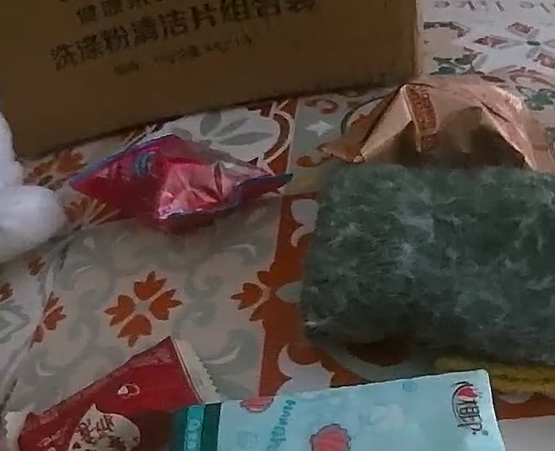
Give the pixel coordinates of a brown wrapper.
(448, 121)

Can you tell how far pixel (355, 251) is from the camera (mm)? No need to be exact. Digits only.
141

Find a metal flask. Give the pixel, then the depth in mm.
Can't see any metal flask

